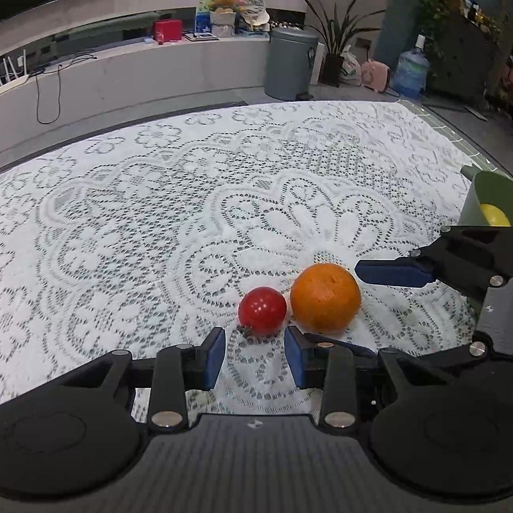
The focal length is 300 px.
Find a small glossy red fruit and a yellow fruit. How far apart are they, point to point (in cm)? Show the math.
Small glossy red fruit: at (262, 310), depth ≈ 18.1 cm
Yellow fruit: at (494, 214), depth ≈ 21.7 cm
Gap in the image plane ≈ 24.5 cm
Depth gap = 21.7 − 18.1 = 3.6 cm
Straight-line distance = √(gap in the image plane² + depth gap²) = √(24.5² + 3.6²) = 24.8 cm
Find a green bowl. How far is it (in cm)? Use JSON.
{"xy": [490, 193], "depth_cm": 24.2}
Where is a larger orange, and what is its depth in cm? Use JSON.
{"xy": [325, 297], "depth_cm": 17.7}
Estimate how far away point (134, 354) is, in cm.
17.6
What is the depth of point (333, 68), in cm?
163.4
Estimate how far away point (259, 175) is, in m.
0.30
